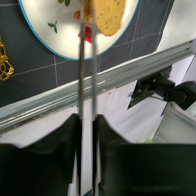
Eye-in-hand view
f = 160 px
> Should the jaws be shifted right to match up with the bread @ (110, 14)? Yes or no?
yes
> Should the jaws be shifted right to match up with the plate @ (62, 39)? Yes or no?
no
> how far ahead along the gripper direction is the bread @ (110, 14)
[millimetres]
154 mm from the fingertips.
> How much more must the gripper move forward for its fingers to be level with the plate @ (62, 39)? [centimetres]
Estimated 13.7 cm.
